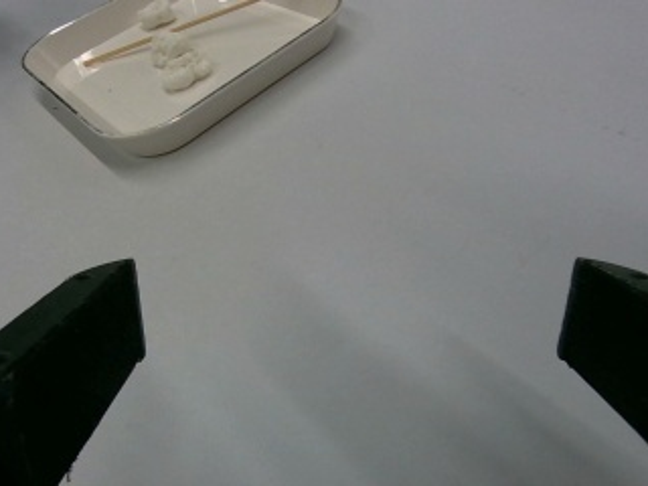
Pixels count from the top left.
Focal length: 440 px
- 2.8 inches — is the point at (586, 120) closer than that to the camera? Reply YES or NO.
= NO
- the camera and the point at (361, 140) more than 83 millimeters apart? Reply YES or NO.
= YES
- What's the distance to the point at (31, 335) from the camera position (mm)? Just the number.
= 61
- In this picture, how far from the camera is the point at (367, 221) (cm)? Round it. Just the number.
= 16
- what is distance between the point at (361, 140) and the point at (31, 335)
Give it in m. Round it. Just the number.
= 0.15
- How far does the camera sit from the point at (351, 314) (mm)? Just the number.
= 139
